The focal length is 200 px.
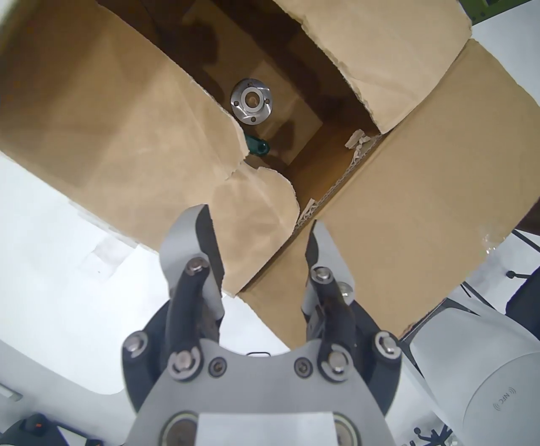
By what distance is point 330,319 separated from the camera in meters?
0.072

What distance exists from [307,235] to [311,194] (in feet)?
0.143

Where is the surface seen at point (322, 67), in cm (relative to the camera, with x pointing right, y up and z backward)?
(8.3, 21.9, -27.1)

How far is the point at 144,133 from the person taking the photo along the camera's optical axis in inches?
5.17

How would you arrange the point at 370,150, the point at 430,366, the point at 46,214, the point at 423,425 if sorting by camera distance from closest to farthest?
the point at 370,150
the point at 46,214
the point at 430,366
the point at 423,425

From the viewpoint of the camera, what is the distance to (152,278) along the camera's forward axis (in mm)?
338

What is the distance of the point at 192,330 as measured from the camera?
67 mm

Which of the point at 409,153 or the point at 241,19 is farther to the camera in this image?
the point at 241,19

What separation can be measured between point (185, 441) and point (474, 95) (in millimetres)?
263

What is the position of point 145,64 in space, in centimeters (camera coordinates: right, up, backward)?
(-7.3, 10.0, -11.8)

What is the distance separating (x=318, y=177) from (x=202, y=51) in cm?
22.4

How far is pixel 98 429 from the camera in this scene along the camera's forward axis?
123.4 centimetres

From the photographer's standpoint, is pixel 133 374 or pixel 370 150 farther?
pixel 370 150

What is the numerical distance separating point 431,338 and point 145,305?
0.594 metres

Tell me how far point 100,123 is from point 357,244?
20.3 centimetres

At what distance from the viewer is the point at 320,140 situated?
0.268m

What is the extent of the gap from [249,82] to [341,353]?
30.8cm

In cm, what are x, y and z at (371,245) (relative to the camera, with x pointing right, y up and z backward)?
(8.6, -1.6, -15.9)

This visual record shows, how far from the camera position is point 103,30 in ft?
0.354

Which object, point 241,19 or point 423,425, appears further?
point 423,425

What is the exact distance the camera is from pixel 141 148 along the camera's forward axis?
0.134m

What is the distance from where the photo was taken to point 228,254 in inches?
6.50

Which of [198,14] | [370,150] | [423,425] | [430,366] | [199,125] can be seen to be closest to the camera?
[199,125]
